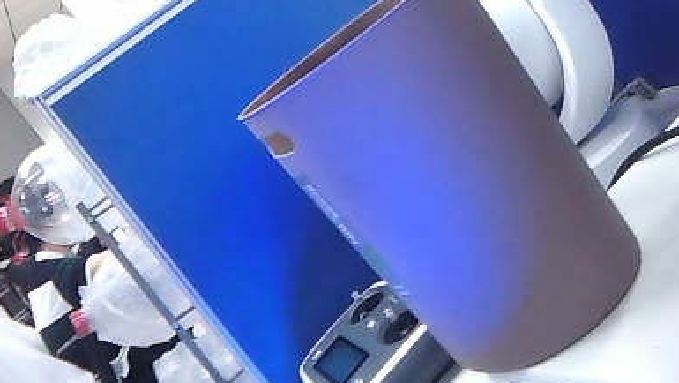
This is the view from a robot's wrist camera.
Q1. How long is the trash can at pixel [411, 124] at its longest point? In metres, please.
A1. 0.302m

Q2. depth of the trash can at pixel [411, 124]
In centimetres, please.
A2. 51.5cm

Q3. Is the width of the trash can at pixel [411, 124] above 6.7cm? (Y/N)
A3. Y

